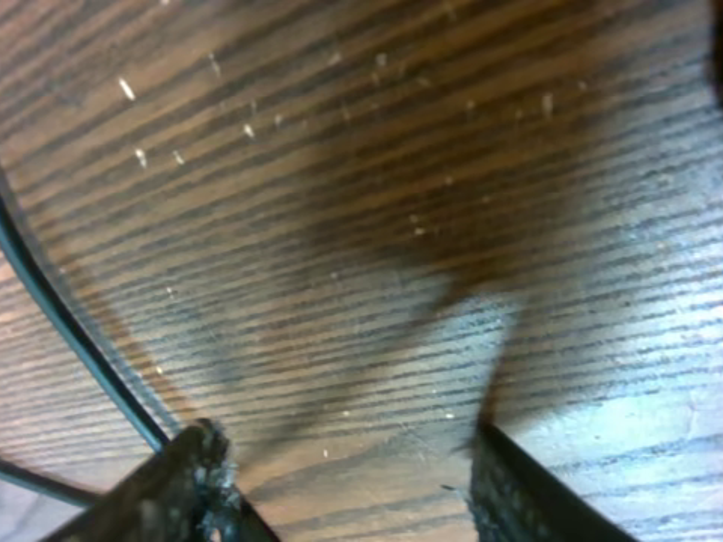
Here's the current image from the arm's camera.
Query: Given the surface at column 338, row 116 and the surface at column 219, row 363, return the one closer to the camera. Return JSON.
Result: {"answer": "surface at column 338, row 116"}
Query: So how far away from us is the surface at column 434, row 261 in this picture in centimeters? Return JSON.
Result: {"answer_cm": 8.1}
Query: depth from camera for the surface at column 408, row 371
(in centimeters) Return JSON.
Result: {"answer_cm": 9.5}
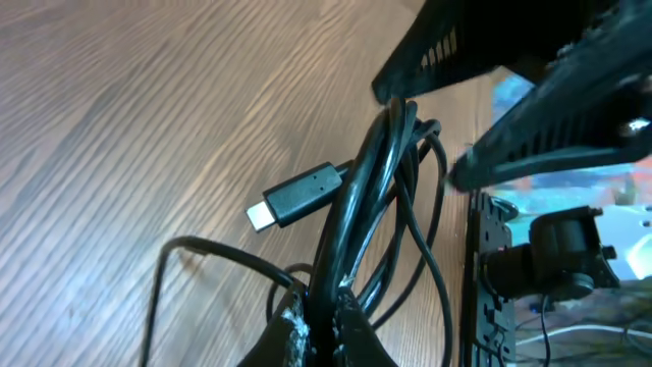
Query: Given the surface at column 585, row 195 and the surface at column 344, row 210, return the one closer to the camera. Return JSON.
Result: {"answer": "surface at column 344, row 210"}
Query: So how far away from us is the surface at column 61, row 57 in this picture in centimeters? Return JSON.
Result: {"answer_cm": 31.6}
Query: depth from camera for the surface at column 270, row 161
(in centimeters) Return JSON.
Result: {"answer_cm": 38.6}
